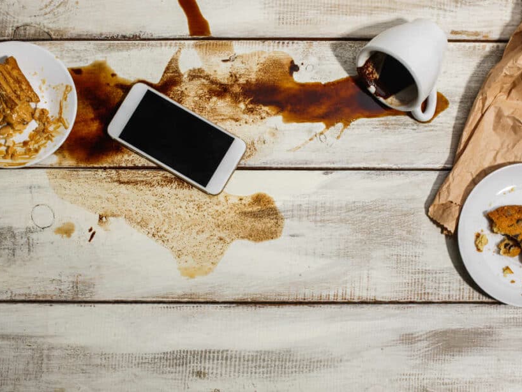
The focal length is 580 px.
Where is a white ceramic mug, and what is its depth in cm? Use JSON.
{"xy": [415, 58], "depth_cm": 55.6}
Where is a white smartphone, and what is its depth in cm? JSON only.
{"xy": [177, 139], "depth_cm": 62.0}
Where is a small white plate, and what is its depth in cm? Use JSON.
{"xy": [39, 79], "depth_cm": 62.5}
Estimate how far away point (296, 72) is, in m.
0.643
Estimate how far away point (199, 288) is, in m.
0.640
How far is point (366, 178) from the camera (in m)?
0.641
